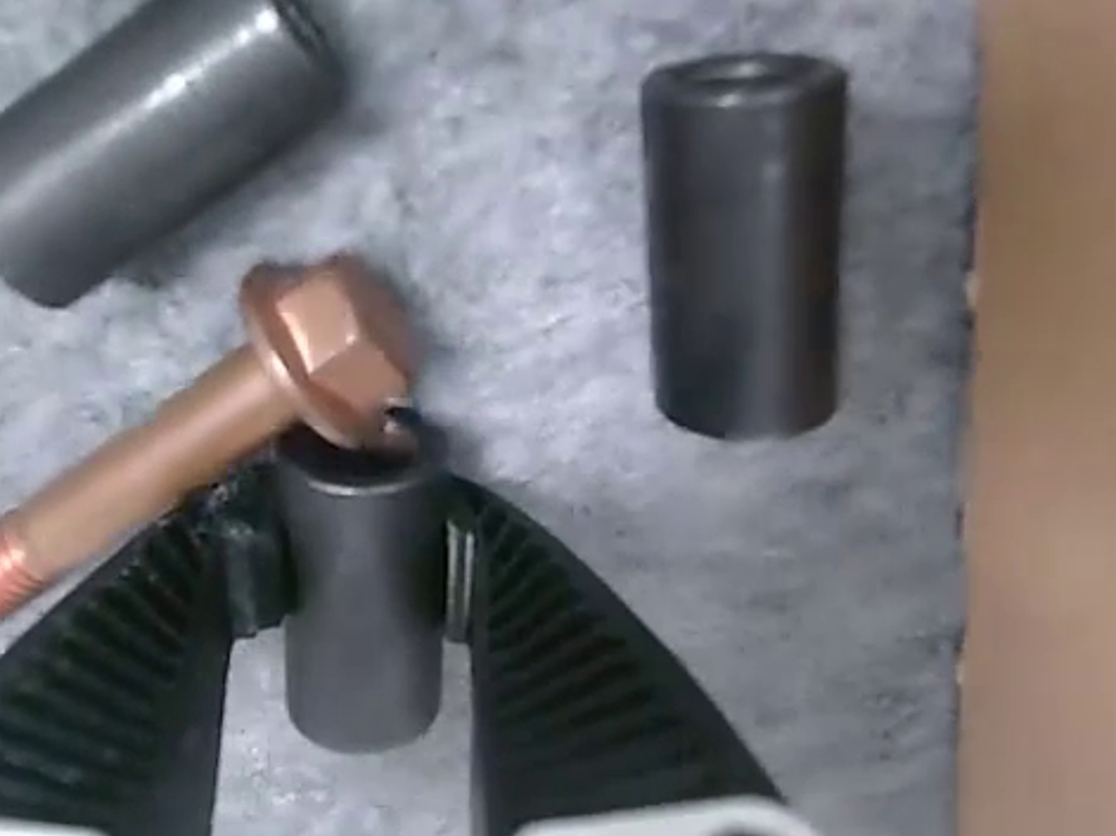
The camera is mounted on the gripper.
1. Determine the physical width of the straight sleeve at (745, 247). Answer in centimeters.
1.7 cm
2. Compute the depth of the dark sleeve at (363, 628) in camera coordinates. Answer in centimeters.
10.6 cm
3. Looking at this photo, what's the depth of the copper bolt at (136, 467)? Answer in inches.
4.3 in
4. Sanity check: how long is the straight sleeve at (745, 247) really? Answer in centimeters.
3.6 cm
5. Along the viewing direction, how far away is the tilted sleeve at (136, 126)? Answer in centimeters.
8.9 cm
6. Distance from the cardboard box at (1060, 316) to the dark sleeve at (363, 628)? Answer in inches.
2.8 in
